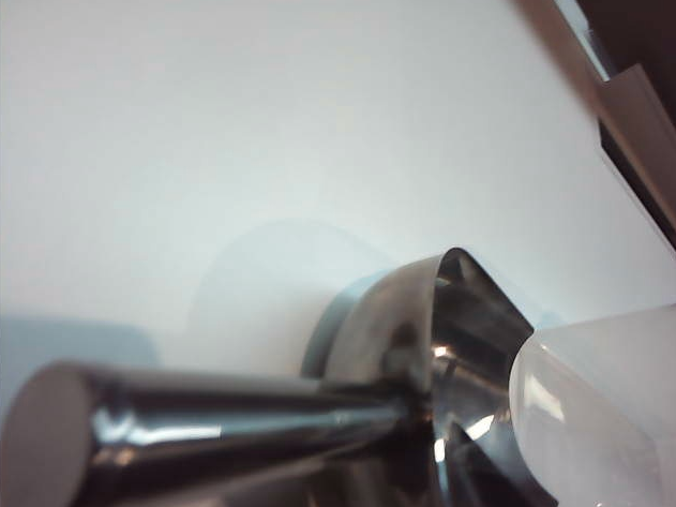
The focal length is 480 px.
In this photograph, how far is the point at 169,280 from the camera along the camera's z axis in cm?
15.7

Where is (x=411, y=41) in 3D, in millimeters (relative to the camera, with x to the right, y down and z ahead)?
(47, -135, 310)

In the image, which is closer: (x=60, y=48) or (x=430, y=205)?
(x=60, y=48)

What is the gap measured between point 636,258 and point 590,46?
273 mm

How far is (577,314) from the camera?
1.345 feet

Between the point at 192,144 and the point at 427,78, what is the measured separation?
0.192 metres

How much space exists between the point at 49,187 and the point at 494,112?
13.01 inches

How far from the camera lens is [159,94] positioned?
6.68 inches

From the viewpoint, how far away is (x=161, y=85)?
0.562 feet

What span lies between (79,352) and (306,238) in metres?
0.097

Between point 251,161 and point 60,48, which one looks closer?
point 60,48

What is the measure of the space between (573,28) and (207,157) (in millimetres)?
602

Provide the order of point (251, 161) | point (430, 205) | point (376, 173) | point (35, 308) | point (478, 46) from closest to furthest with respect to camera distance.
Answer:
1. point (35, 308)
2. point (251, 161)
3. point (376, 173)
4. point (430, 205)
5. point (478, 46)

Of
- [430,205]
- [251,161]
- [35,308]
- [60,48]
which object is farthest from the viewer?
[430,205]

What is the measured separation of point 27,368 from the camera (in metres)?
0.124

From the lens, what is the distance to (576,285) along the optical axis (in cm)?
42.6

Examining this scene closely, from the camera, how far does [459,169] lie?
31.7cm

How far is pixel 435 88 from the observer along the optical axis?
31.9 centimetres

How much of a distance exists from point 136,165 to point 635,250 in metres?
0.630

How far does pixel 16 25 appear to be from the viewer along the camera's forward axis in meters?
0.141

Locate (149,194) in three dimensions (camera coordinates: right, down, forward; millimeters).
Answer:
(-61, -19, 159)

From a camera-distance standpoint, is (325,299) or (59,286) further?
(325,299)

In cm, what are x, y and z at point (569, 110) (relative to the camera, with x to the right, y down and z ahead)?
(25.7, -15.8, 53.9)
